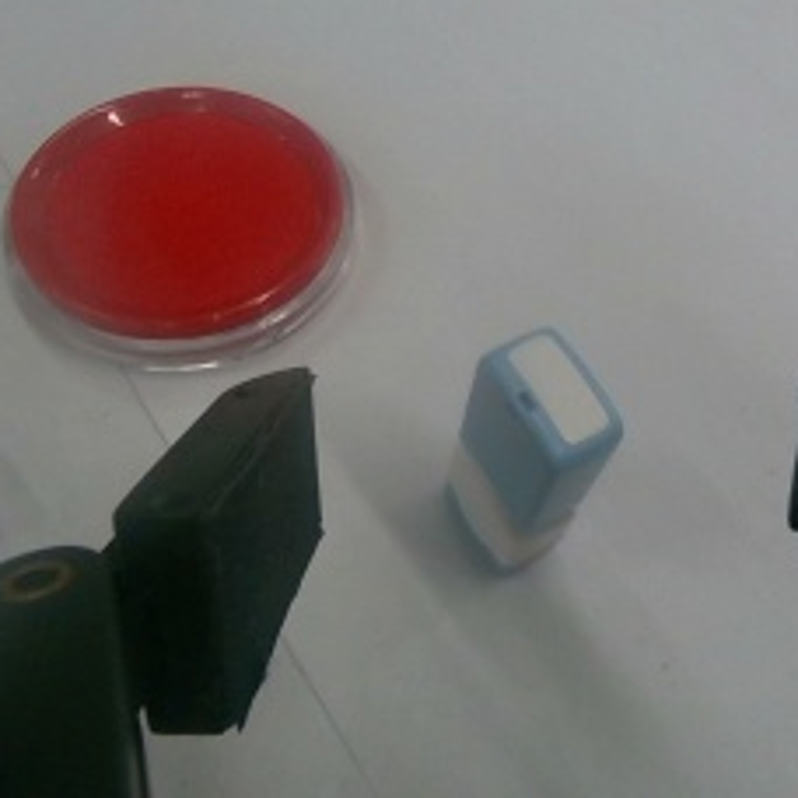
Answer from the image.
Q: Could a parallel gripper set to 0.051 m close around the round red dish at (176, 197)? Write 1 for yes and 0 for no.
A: 0
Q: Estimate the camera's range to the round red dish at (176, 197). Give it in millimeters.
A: About 184 mm
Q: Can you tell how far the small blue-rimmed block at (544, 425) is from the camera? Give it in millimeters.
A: About 113 mm
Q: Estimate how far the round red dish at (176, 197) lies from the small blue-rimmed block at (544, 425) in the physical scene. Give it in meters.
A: About 0.121 m
